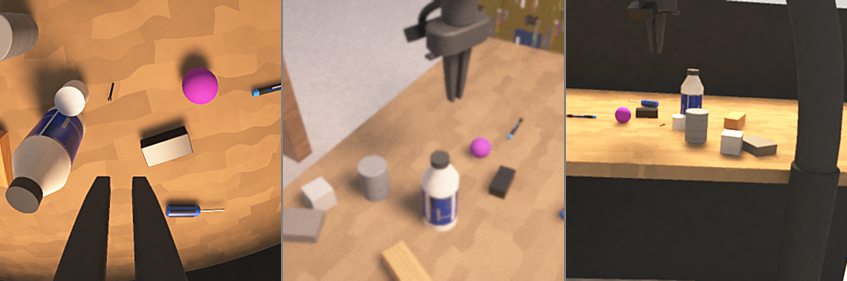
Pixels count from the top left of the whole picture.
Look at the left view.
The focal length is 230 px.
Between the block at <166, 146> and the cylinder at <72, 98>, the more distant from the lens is the block.
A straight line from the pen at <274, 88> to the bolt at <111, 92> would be twenty-two centimetres long.
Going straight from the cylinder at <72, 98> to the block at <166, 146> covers thirteen centimetres.
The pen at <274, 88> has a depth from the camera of twenty-seven centimetres.
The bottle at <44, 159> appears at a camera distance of eighteen centimetres.
